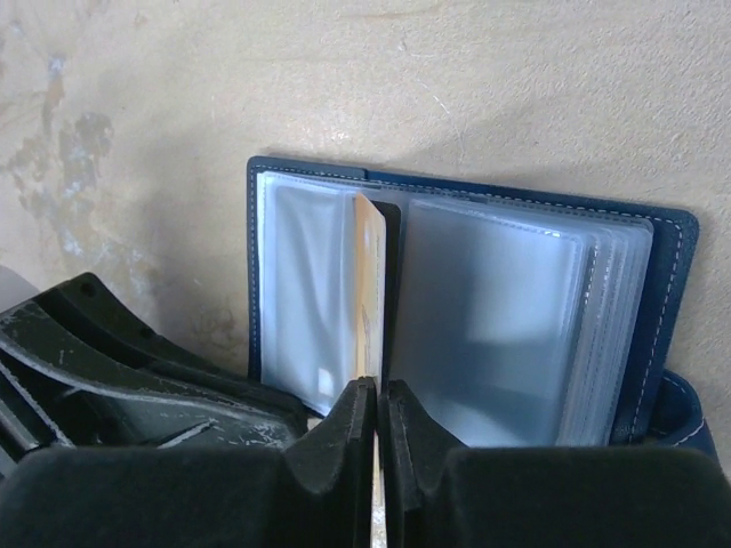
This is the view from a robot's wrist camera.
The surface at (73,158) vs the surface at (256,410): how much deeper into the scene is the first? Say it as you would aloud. Ten centimetres
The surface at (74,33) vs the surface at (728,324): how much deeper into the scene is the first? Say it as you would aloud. Fifteen centimetres
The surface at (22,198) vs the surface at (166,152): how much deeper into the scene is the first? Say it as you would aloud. Ten centimetres
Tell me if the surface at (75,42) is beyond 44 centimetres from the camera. No
